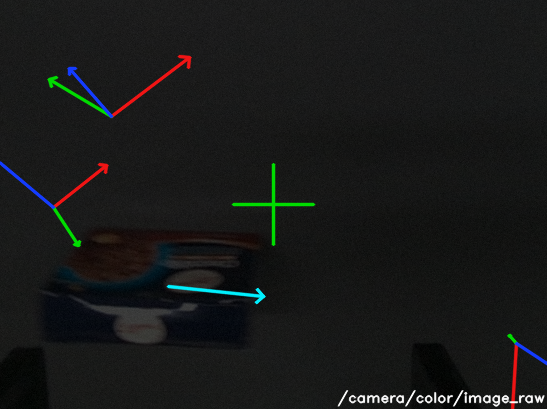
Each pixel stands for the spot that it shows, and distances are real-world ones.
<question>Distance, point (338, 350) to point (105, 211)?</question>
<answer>About 0.222 m.</answer>
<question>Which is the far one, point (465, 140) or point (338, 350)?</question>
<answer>Point (338, 350).</answer>
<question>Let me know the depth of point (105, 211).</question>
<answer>About 0.477 m.</answer>
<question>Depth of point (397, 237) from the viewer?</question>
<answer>About 0.489 m.</answer>
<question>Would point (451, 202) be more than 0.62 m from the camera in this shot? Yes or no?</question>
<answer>No.</answer>
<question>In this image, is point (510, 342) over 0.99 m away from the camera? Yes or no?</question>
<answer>No.</answer>
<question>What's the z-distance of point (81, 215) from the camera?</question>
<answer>About 0.479 m.</answer>
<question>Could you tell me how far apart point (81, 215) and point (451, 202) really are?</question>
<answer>About 0.281 m.</answer>
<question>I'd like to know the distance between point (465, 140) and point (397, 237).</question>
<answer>About 0.090 m.</answer>
